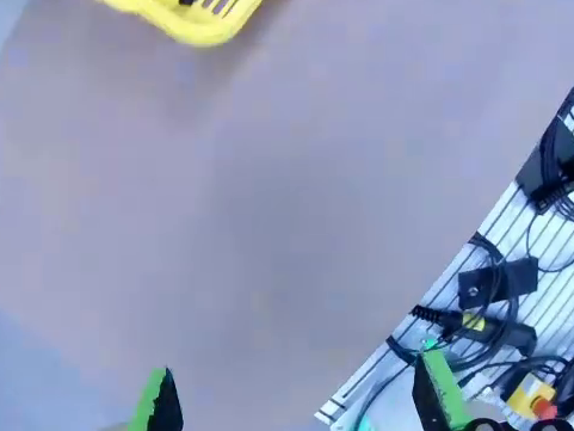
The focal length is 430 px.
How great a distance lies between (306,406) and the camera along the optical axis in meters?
0.525

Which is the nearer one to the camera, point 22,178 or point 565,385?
point 22,178

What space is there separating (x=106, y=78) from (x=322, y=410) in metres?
0.610

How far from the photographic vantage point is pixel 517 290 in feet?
2.105

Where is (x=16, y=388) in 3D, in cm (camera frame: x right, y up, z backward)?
(-84.7, -53.6, -108.9)

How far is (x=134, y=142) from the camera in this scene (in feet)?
1.479

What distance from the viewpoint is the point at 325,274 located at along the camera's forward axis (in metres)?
0.489

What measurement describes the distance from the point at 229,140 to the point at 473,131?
0.275 metres

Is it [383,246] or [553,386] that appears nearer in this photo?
[383,246]

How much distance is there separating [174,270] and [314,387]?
22.9 cm

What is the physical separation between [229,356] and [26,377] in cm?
97.1

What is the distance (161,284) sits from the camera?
0.484m

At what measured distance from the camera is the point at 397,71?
445 millimetres

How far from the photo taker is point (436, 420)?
0.351 feet

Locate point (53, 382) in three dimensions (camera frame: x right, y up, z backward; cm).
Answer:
(-69.3, -49.1, -108.4)

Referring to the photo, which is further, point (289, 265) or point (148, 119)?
point (289, 265)

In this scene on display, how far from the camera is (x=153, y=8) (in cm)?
24.6

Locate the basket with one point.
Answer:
[168,1]
